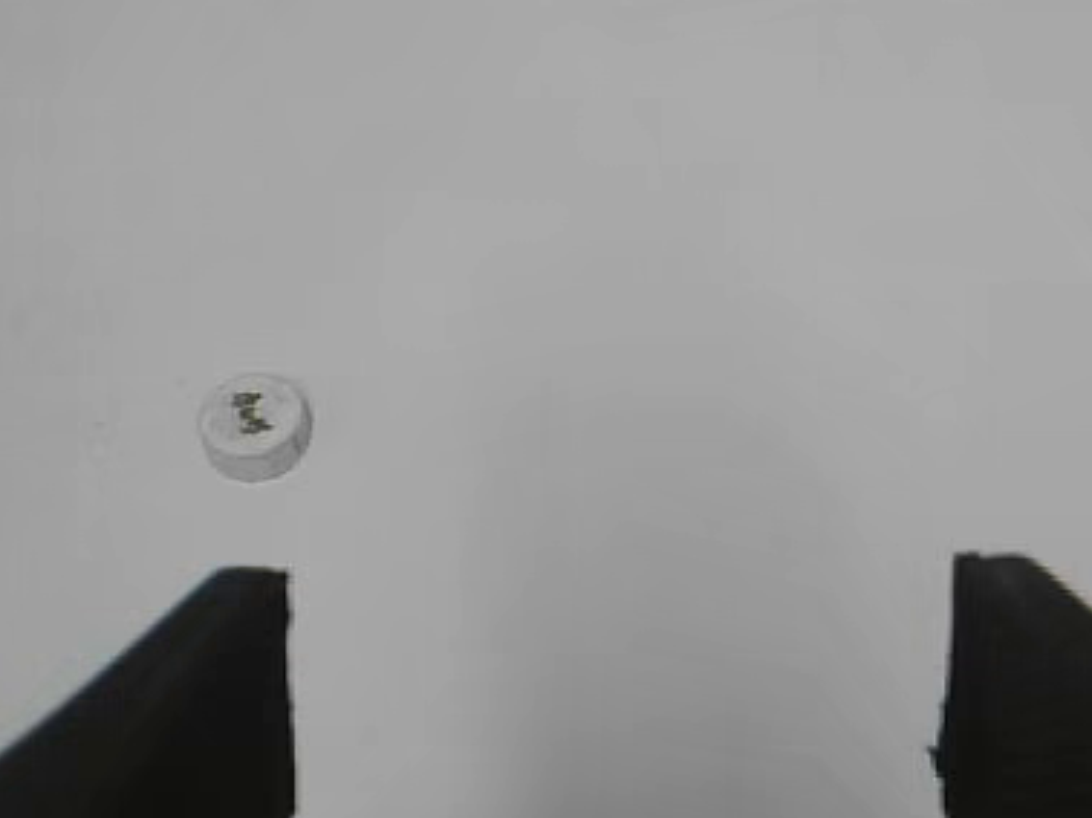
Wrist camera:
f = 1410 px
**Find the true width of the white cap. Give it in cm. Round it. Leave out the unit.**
3

